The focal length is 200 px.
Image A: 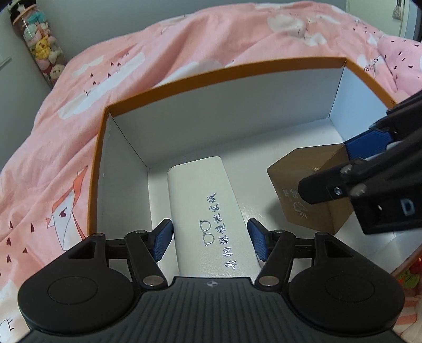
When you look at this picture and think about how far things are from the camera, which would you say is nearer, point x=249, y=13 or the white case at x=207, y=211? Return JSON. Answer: {"answer": "white case at x=207, y=211"}
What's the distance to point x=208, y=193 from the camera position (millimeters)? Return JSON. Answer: {"answer_mm": 154}
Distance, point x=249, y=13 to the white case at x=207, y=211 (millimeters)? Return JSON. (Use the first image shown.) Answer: {"answer_mm": 452}
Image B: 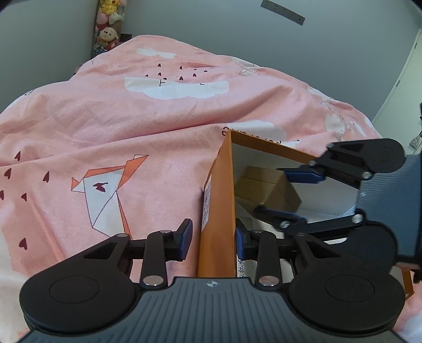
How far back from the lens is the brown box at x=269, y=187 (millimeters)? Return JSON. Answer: {"answer_mm": 184}
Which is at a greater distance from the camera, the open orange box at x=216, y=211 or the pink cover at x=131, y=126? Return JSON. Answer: {"answer": "pink cover"}
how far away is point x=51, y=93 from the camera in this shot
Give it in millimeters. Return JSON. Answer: {"answer_mm": 224}
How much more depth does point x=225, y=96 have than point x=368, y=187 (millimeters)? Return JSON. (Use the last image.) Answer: {"answer_mm": 254}
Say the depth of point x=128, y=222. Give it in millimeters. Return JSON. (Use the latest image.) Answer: {"answer_mm": 198}
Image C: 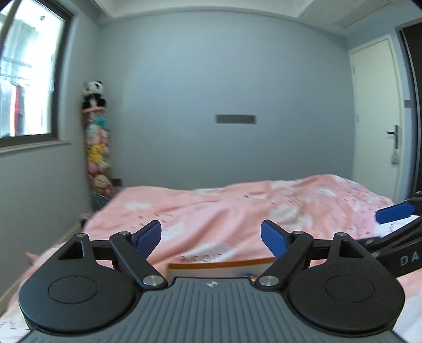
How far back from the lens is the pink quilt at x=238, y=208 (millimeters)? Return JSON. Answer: {"answer_mm": 644}
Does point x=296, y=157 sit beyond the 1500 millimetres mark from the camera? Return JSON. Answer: {"answer": true}
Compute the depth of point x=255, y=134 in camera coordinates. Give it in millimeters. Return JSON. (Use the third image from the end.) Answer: {"answer_mm": 265}
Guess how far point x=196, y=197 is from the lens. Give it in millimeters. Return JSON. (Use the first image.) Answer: {"answer_mm": 153}
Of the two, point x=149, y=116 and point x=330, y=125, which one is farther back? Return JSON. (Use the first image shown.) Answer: {"answer": "point x=330, y=125"}
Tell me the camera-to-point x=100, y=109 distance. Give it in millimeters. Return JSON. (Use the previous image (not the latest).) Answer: {"answer_mm": 251}
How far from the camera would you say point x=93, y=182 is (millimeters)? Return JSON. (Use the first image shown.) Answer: {"answer_mm": 128}
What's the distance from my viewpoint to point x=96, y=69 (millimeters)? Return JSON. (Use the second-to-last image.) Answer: {"answer_mm": 398}
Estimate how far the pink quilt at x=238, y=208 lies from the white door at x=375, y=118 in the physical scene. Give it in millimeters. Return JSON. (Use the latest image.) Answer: {"answer_mm": 2350}
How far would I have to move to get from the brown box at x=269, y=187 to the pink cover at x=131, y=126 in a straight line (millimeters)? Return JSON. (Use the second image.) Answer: {"answer_mm": 204}
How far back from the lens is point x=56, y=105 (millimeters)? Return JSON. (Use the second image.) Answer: {"answer_mm": 223}
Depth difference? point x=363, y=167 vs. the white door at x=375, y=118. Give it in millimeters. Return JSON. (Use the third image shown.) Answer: {"answer_mm": 299}
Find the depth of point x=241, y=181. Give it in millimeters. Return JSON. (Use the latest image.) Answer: {"answer_mm": 2076}
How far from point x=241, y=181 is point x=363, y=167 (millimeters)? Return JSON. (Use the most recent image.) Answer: {"answer_mm": 1689}
